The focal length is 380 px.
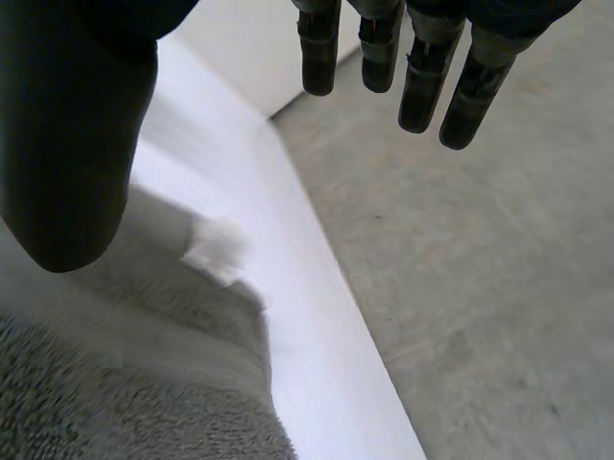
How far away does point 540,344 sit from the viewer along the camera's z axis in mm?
471

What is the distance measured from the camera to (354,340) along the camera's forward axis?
51.4cm

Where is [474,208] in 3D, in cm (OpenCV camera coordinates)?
(25.7, -2.8, 56.8)

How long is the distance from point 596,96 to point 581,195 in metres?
0.152

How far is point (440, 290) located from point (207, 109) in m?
0.432

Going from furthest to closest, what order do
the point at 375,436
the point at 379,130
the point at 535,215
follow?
the point at 379,130 → the point at 535,215 → the point at 375,436

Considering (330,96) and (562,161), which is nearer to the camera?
(562,161)

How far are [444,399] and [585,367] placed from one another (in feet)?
0.559

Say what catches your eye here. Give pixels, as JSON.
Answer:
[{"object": "towel", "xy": [145, 384]}]

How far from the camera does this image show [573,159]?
20.38 inches

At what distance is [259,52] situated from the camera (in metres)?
0.720

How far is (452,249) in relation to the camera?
0.566m

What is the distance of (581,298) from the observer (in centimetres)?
46.4

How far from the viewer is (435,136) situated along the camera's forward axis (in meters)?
0.642

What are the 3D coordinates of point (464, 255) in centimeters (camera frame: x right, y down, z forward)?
(23.7, 4.2, 55.4)

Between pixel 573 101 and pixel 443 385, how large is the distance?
447 mm

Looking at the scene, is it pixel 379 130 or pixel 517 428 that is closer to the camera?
pixel 517 428

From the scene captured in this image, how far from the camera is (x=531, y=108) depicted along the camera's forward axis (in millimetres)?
570
